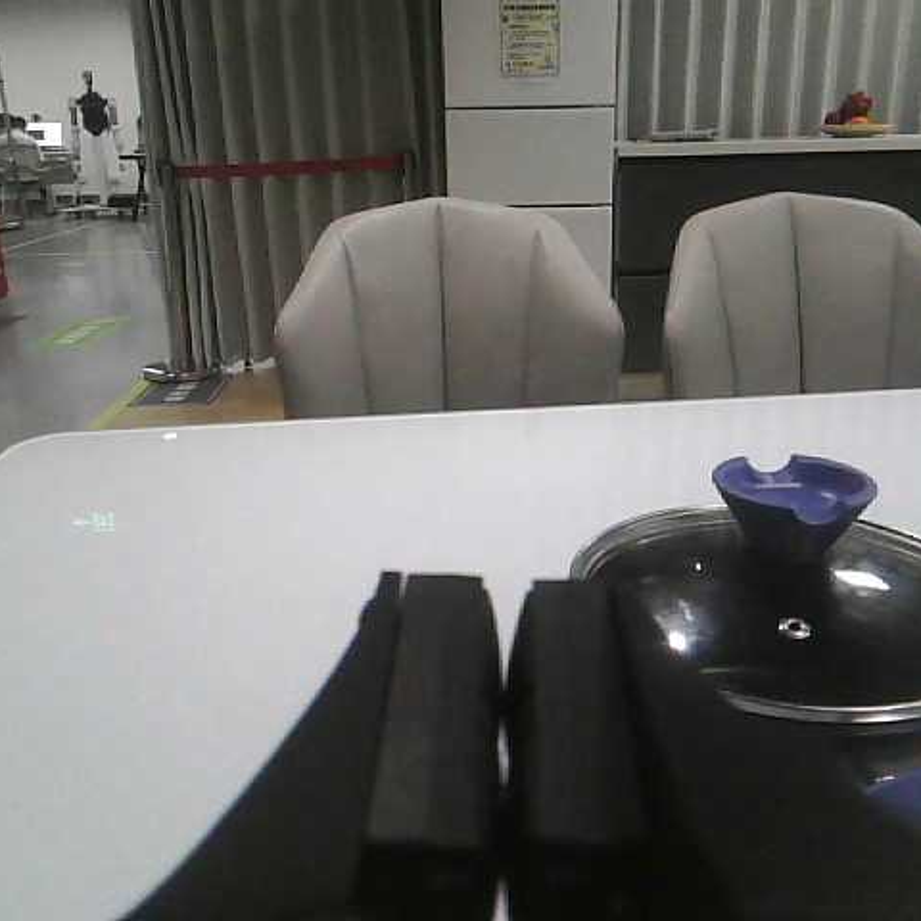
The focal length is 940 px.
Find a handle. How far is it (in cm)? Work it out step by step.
Location: (793, 509)
Endpoints: (732, 509), (862, 509)
Size in the image = 862 - 732 = 130 px
Real size: about 4.6 cm
Distance from the camera = focal length * real size / size in the image = 940 * 4.6 / 130 = 33.3 cm
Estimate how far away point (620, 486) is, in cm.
73.8
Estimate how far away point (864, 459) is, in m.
0.786
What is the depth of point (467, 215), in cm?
141.9
